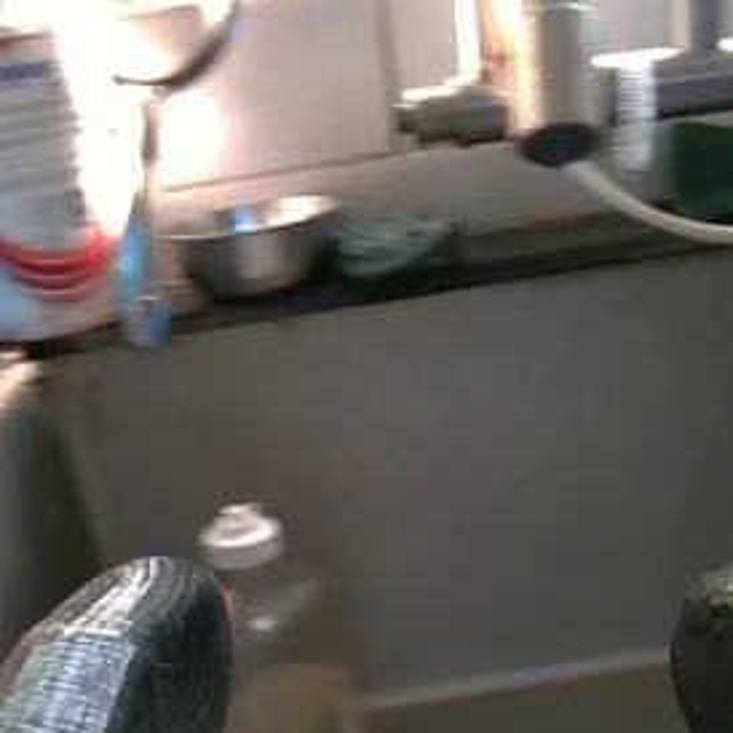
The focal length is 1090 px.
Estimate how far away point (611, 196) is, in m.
0.47
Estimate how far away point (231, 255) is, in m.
0.48
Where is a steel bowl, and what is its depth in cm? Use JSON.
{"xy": [263, 247], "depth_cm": 48.3}
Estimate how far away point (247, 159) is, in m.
0.52
